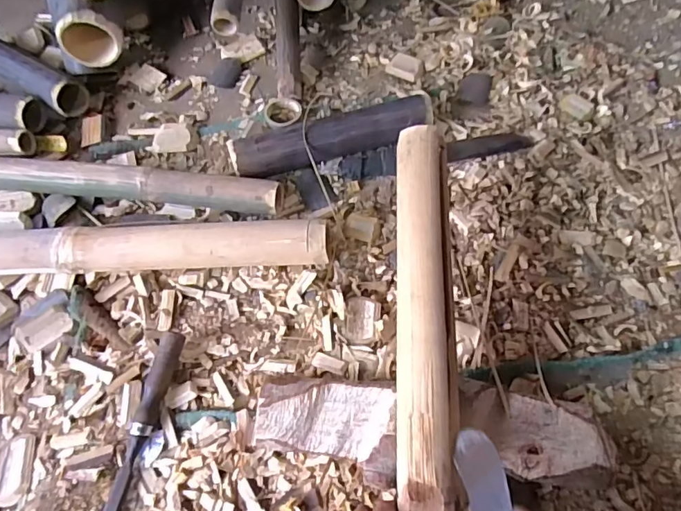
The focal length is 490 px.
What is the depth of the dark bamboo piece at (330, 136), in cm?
66.1
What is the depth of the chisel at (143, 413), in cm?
51.3
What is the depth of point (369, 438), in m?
0.455
